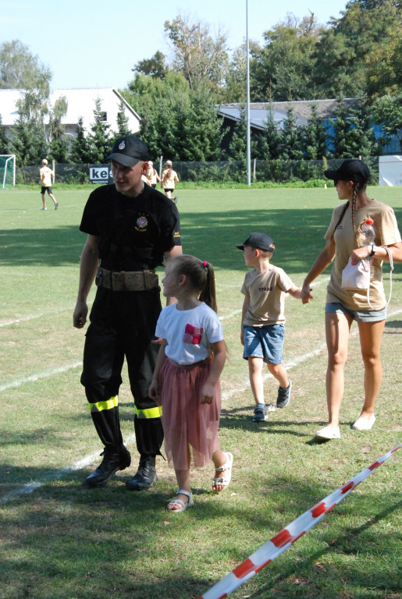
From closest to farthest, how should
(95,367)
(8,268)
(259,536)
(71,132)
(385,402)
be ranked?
(259,536), (95,367), (385,402), (8,268), (71,132)

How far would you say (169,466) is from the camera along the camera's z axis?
14.5 feet

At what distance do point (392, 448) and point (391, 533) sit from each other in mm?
1348

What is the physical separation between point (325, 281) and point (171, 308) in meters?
8.87

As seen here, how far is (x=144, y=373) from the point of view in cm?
468

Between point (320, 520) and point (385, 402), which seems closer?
point (320, 520)

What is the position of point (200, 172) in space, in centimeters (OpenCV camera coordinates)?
(-6, -932, 5453)

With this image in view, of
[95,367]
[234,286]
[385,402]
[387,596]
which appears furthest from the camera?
[234,286]

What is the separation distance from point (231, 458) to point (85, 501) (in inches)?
36.5

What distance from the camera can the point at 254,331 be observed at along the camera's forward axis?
6.20m

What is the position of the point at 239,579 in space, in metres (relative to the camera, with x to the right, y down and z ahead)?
(0.14, 1.06, 2.80)

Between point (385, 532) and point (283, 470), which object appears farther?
point (283, 470)

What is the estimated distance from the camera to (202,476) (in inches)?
193

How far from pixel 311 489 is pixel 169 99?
194ft

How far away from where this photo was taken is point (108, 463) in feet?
15.5

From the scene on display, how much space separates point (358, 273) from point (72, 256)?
433 inches

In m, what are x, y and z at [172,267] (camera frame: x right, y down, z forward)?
(-0.16, -0.18, 4.19)

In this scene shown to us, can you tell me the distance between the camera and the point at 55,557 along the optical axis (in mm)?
3662

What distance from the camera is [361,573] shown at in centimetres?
351

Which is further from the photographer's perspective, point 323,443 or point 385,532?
point 323,443

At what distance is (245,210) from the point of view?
91.6 feet

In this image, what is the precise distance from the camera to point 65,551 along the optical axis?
12.3 ft

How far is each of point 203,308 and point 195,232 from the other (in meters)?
15.7
